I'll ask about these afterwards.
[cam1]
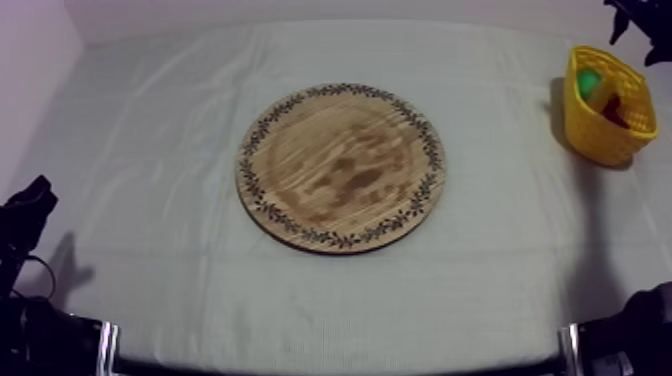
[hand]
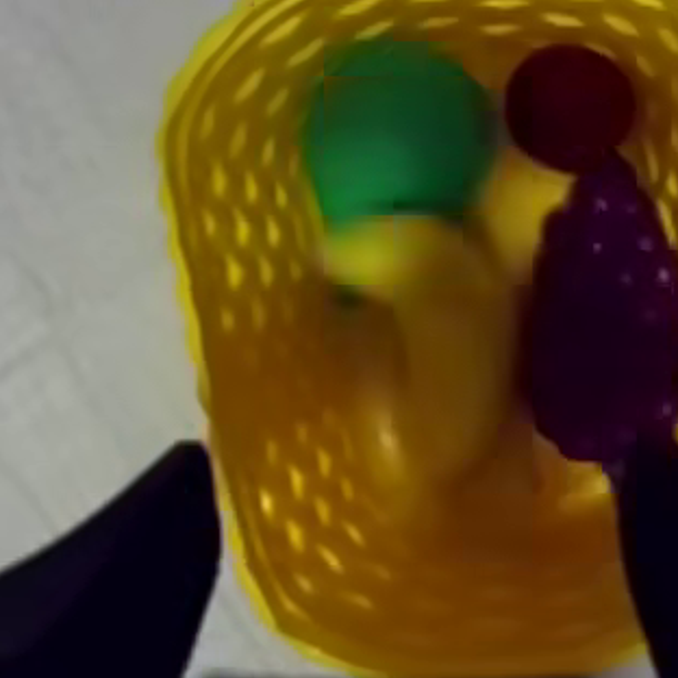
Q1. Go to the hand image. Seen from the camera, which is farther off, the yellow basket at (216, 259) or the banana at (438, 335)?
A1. The banana.

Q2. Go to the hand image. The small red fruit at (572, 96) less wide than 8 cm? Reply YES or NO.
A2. YES.

